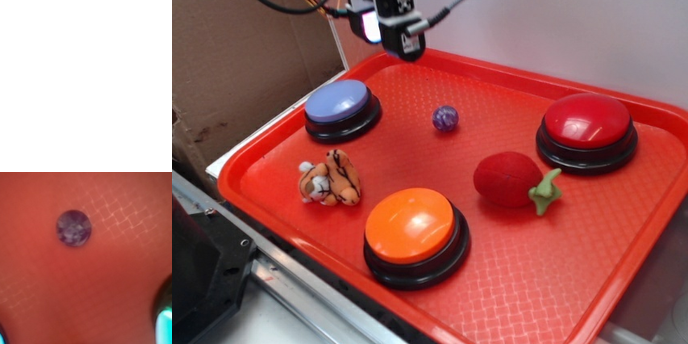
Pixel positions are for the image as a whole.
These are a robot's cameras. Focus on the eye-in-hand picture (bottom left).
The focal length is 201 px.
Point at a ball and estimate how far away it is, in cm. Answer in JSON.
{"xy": [73, 227], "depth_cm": 13.5}
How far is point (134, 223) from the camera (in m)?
0.15
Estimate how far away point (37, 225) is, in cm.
16.3
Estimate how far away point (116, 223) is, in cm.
15.6
